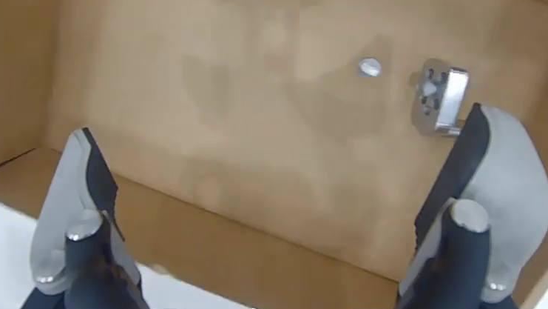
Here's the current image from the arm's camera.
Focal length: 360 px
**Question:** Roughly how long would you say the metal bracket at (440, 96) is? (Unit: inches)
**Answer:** 1.6 inches end to end.

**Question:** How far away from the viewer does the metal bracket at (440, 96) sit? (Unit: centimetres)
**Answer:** About 19.7 centimetres from the camera.

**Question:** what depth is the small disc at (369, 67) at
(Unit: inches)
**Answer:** It's roughly 8.4 inches from the lens.

